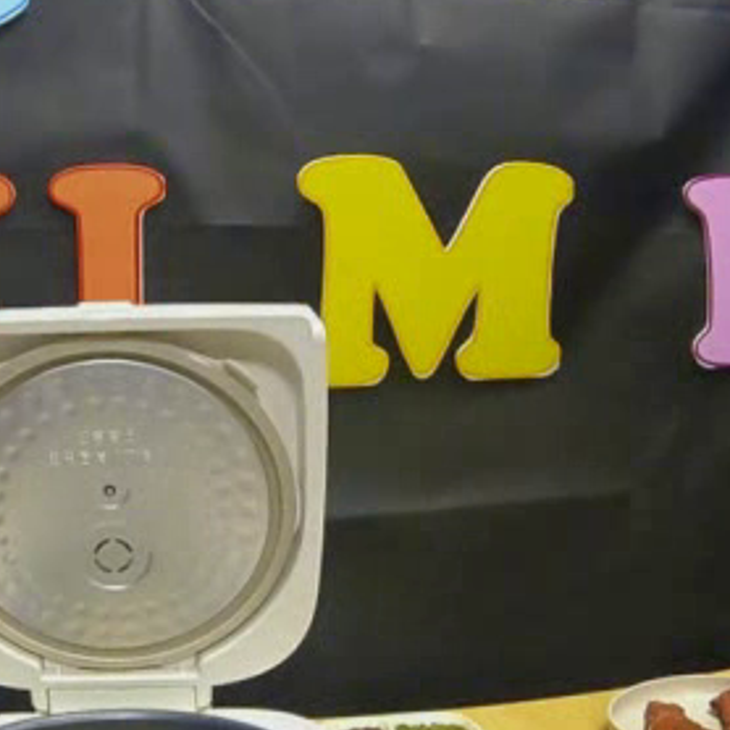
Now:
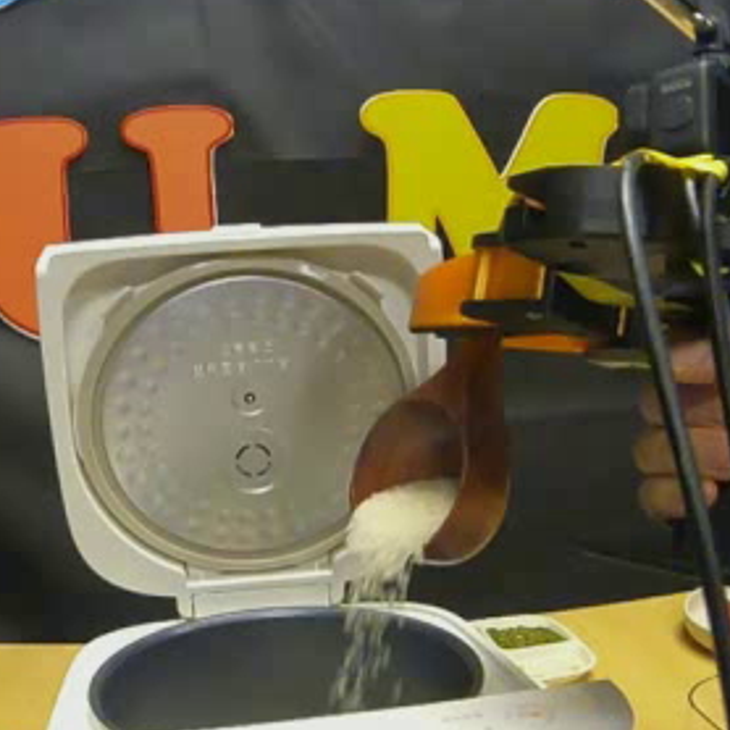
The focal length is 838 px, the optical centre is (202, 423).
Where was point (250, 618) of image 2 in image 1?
[104, 718]
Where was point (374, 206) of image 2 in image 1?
[305, 277]
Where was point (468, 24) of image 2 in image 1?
[420, 87]
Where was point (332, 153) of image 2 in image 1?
[266, 220]
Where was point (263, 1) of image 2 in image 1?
[208, 56]
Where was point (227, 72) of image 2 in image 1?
[164, 130]
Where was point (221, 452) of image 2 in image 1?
[79, 546]
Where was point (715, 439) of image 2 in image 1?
moved
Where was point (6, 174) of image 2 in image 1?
out of view
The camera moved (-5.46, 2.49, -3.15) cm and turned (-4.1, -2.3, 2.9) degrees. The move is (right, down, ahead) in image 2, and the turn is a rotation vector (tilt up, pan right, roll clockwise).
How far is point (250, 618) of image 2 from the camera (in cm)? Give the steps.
Match in image 1: (104, 718)
Lens distortion: too large to triangulate
Estimated depth ~ 47.1 cm
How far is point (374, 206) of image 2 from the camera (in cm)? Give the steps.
Match in image 1: (305, 277)
Lens distortion: too large to triangulate
Estimated depth ~ 87.3 cm
